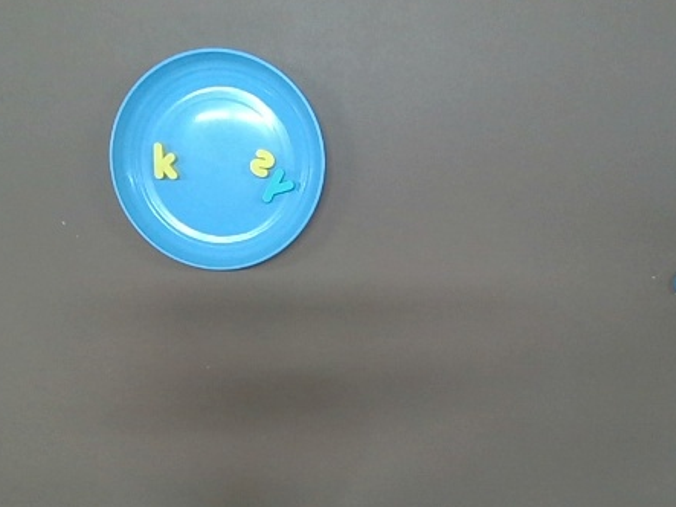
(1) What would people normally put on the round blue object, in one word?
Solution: Food
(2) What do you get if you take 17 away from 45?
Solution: 28
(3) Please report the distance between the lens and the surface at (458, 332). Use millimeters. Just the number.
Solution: 604
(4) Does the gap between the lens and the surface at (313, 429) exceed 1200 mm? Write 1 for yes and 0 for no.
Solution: 0
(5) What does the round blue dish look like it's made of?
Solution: It looks like it's made of plastic.
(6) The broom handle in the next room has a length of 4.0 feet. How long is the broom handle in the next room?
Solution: 4.0 feet
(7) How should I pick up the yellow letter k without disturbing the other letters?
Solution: Grip it gently by its sides and lift it straight up.
